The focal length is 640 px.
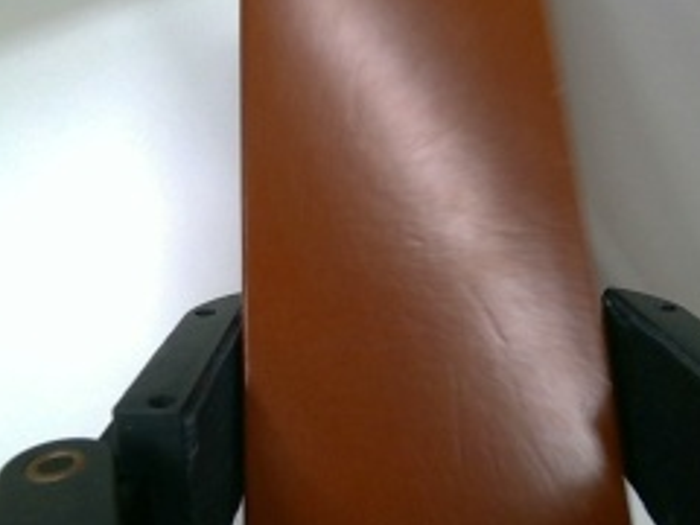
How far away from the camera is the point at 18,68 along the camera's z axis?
162mm

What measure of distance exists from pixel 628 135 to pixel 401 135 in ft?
0.216

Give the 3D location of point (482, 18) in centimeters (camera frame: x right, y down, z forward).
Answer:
(1.9, -3.5, 9.3)

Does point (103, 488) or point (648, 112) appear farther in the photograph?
point (648, 112)

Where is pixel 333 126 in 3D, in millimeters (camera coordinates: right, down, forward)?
(-2, -19, 90)

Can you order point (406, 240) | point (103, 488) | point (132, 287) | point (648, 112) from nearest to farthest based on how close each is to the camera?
1. point (103, 488)
2. point (406, 240)
3. point (648, 112)
4. point (132, 287)

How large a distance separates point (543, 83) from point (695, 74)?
3.8 cm

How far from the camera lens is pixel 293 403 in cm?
7.9

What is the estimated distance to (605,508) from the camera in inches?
2.89

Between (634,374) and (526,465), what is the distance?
0.019 m

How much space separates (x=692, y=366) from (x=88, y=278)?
0.407ft

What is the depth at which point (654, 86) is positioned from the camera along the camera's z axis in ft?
0.389

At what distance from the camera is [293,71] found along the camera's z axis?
0.302 ft

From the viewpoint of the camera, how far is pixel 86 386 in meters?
0.138

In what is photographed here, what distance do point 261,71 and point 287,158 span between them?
14 millimetres

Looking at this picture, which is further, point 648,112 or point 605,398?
point 648,112

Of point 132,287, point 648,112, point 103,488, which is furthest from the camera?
point 132,287

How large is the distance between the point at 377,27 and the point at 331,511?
6.7cm

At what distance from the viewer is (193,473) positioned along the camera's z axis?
0.218 feet

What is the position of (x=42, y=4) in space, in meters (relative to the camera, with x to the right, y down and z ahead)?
(-0.074, -0.062, 0.158)

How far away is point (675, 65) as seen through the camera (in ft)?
0.369

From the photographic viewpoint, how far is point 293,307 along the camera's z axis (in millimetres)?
83

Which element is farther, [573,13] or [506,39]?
[573,13]
